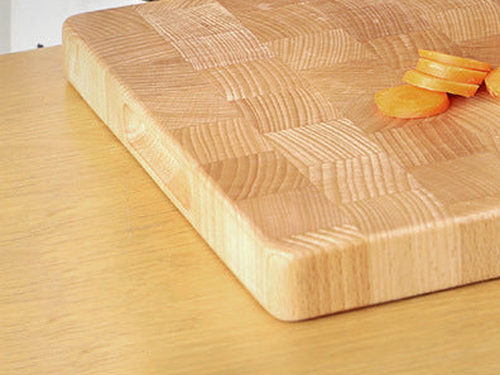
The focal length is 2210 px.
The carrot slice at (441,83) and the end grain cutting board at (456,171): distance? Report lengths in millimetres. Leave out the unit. 64
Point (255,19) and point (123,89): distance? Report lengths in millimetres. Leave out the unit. 100
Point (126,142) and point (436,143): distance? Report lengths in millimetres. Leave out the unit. 150
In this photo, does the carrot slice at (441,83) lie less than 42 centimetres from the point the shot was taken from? No
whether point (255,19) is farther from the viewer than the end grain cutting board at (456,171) Yes
